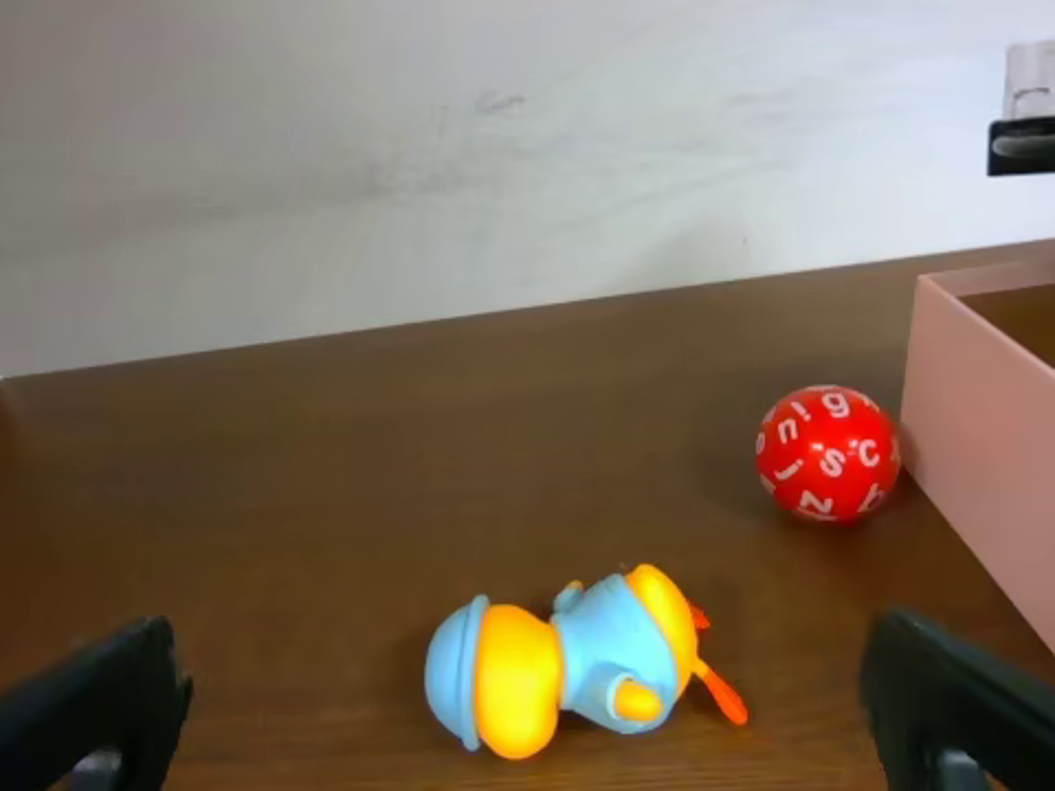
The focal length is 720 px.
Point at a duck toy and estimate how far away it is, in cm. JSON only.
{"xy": [603, 662], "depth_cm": 24.8}
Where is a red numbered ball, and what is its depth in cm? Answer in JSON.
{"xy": [827, 442], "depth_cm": 31.8}
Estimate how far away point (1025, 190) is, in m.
0.569
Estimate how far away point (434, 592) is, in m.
0.346
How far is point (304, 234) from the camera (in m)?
0.607
